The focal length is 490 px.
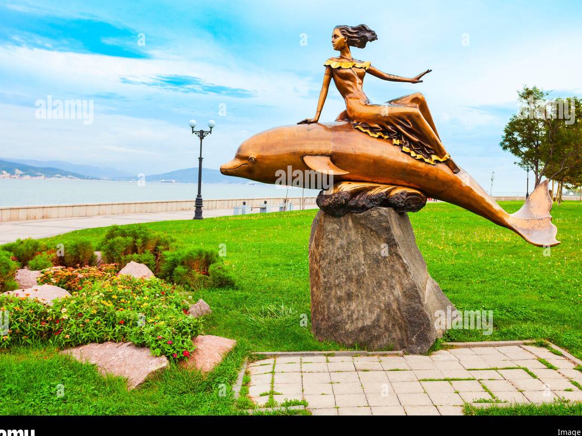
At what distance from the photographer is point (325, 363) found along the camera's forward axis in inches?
239

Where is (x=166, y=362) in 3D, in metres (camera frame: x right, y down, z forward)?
(-1.40, 1.63, 5.56)

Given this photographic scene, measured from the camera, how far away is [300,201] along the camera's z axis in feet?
119

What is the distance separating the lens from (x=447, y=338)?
7058mm

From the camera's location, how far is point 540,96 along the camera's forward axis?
30003 millimetres

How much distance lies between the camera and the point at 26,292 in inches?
290

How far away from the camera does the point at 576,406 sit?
4798 millimetres

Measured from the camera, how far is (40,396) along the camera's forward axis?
496 centimetres

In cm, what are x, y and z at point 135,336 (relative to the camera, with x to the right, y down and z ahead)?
(-182, 139, 582)

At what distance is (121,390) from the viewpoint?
514 centimetres

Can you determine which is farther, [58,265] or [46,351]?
[58,265]

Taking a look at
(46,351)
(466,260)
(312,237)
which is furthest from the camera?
(466,260)

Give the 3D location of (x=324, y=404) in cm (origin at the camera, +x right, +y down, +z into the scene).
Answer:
(34, 187, 491)

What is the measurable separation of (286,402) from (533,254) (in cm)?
1127

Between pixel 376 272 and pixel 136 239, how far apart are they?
6826mm

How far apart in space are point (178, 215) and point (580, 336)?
2462 cm

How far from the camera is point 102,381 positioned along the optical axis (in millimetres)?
5311

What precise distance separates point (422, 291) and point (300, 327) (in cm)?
196

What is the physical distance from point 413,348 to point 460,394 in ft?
4.29

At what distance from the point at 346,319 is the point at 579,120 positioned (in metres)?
32.2

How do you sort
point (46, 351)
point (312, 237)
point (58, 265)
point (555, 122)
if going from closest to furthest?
point (46, 351) → point (312, 237) → point (58, 265) → point (555, 122)

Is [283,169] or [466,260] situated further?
[466,260]

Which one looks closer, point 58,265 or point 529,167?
point 58,265
